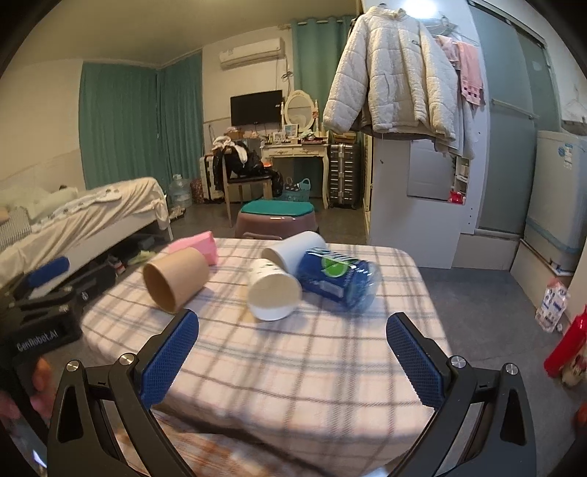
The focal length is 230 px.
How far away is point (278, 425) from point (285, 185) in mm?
2062

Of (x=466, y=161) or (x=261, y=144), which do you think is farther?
(x=261, y=144)

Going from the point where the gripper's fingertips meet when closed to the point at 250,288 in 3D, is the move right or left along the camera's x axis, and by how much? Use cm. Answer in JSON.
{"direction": "left", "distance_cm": 5.5}

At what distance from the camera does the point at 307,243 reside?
14.80 inches

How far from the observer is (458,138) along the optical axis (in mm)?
835

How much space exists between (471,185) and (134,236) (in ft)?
8.87

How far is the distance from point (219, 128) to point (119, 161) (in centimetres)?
159.3

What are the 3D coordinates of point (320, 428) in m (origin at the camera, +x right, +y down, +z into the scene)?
(0.025, 0.170, 0.160)

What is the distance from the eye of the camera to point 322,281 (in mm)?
311

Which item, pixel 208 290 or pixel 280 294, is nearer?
pixel 280 294

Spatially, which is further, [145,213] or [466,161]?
[145,213]

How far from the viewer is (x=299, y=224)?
2.803ft

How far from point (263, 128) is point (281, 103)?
40.8 centimetres

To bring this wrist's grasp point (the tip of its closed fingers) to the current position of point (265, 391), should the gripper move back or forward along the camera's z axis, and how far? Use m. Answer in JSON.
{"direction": "forward", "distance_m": 0.071}

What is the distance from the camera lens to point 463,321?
2.733ft

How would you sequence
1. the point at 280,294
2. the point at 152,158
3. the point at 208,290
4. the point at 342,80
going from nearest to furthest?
1. the point at 280,294
2. the point at 208,290
3. the point at 342,80
4. the point at 152,158

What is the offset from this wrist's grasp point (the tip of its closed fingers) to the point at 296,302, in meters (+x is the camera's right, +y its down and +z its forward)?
(0.003, 0.042, 0.182)

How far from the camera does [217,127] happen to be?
2.79m

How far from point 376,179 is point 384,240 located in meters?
0.38

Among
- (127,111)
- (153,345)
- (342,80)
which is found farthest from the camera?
(127,111)

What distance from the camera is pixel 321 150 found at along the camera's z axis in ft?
7.28

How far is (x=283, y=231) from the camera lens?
843 mm

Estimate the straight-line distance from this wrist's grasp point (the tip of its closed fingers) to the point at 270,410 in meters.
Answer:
0.14

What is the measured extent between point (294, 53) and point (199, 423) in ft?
10.64

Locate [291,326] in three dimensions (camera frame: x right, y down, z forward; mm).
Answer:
(-3, 107, 289)

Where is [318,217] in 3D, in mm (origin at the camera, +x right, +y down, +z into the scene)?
(244, -289, 2234)

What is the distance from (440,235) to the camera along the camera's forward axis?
1178 mm
